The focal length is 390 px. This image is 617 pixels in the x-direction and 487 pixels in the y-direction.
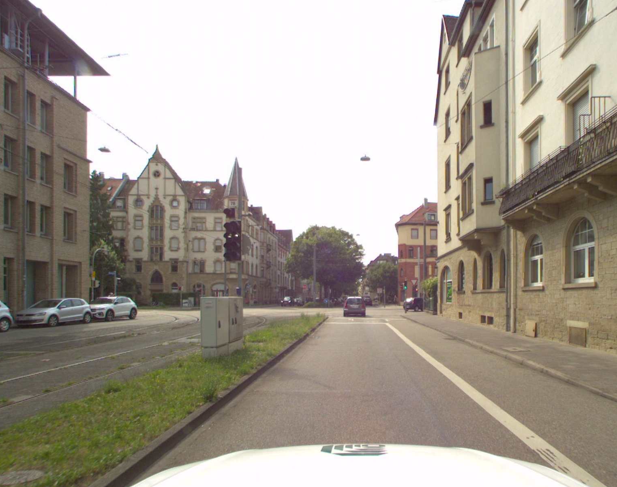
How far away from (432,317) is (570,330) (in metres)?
15.7

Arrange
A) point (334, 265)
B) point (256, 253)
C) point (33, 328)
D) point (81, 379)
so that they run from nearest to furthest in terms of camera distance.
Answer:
point (81, 379) < point (33, 328) < point (334, 265) < point (256, 253)

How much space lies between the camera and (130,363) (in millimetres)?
8867

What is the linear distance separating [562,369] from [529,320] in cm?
685

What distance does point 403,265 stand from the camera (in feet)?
223

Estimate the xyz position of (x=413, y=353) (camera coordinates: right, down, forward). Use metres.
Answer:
(2.89, 2.95, 10.22)

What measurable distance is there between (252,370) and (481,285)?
15.6m

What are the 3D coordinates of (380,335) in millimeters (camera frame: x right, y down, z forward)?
(2926, 3667, 15252)

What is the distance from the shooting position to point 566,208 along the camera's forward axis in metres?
11.7

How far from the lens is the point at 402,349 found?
36.0 feet

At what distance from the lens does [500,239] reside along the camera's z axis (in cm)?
1708

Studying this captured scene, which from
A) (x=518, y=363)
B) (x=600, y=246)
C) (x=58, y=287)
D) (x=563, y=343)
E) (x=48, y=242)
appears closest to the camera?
(x=518, y=363)

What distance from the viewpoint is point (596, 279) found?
986cm

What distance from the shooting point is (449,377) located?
7074 mm

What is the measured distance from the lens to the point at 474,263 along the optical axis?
21.0 metres

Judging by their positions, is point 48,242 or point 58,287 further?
point 58,287

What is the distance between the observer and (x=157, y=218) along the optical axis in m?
67.4

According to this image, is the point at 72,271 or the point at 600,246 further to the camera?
the point at 72,271

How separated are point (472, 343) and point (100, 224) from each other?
206 feet

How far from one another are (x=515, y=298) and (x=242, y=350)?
11171mm

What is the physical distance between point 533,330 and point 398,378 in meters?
8.94

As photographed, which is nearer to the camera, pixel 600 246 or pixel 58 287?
pixel 600 246

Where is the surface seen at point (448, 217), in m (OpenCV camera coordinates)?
(10.17, -1.81, 27.82)
